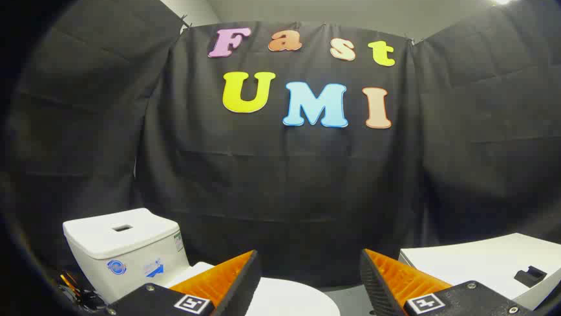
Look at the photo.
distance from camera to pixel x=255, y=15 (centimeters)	236.2
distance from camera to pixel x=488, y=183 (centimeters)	56.6
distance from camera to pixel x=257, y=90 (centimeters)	122.4
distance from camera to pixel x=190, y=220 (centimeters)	108.7
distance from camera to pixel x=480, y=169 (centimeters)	62.5
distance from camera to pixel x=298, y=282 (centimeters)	105.1
